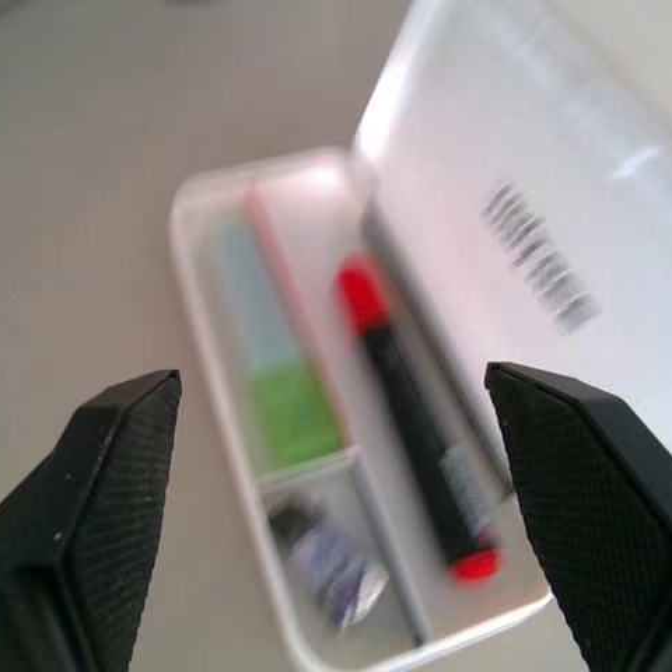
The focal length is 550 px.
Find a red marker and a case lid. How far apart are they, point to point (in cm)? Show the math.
Red marker: pixel (459, 518), depth ≈ 17.9 cm
Case lid: pixel (559, 241), depth ≈ 16.3 cm
Offset in the image plane ≈ 9.1 cm
Depth offset = 17.9 - 16.3 = 1.6 cm
Total distance = sqrt(offset in the image plane^2 + depth offset^2) = sqrt(9.1^2 + 1.6^2) = 9.2 cm
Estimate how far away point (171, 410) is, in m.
0.100
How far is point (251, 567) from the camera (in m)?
0.185
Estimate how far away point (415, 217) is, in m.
0.228
